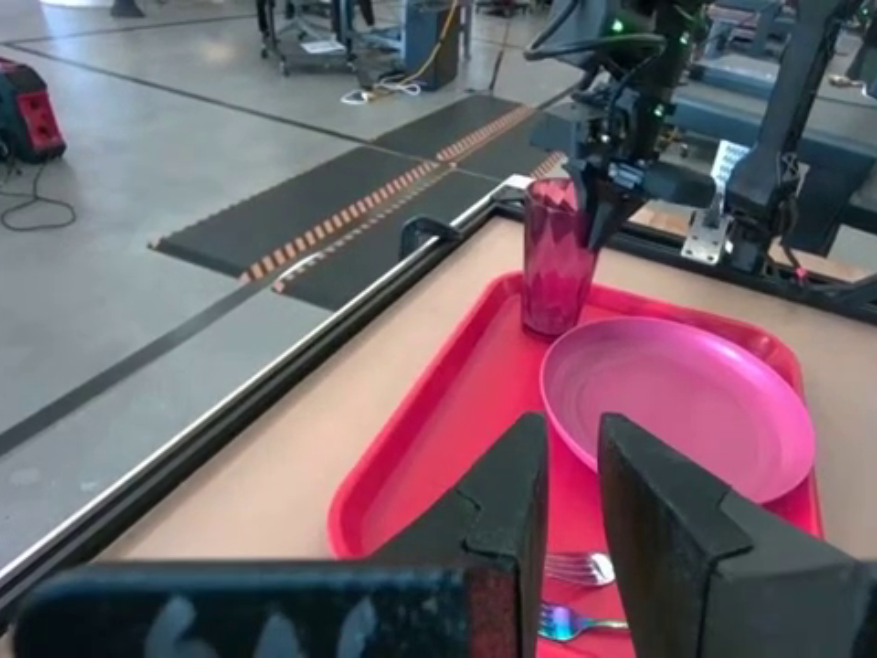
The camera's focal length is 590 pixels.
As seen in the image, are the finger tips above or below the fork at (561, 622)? In the image, the finger tips are above the fork at (561, 622).
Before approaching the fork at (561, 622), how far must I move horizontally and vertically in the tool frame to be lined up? The sideways and vertical offset from the gripper's axis to the fork at (561, 622) is 1.6 cm right and 26.0 cm down.
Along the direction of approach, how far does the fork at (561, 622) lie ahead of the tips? To be level with the fork at (561, 622), the gripper must still advance 20.9 cm.
